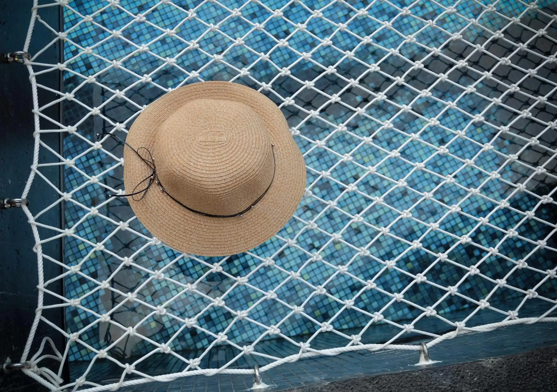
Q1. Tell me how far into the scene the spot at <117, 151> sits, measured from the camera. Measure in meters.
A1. I'd estimate 1.71 m.

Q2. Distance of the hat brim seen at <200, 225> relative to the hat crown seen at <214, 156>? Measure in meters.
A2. My estimate is 0.18 m.

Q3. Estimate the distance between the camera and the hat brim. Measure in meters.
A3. It's 1.29 m away.

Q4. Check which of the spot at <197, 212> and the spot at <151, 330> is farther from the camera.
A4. The spot at <151, 330>, I'd say.

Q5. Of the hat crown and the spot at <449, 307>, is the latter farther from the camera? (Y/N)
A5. Y

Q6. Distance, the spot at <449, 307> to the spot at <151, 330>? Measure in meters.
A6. It's about 0.75 m.

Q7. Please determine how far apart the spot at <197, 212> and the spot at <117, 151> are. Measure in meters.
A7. Close to 0.52 m.

